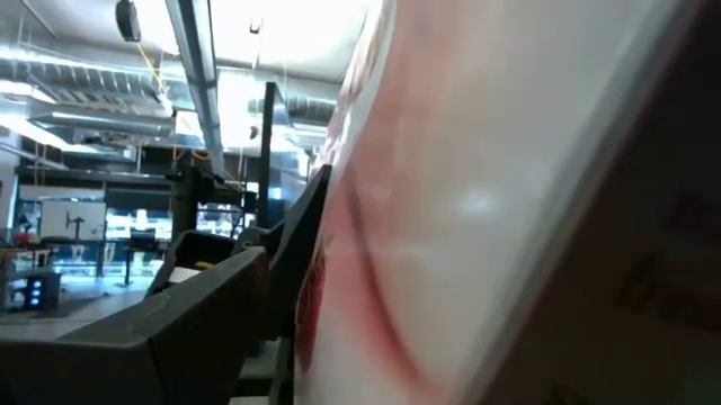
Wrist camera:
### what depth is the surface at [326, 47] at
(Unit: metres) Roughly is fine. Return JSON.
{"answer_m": 3.9}

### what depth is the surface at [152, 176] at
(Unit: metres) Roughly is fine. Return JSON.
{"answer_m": 4.9}

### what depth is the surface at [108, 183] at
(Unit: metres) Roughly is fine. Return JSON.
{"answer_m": 4.7}

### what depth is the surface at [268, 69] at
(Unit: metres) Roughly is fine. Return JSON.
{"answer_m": 4.2}

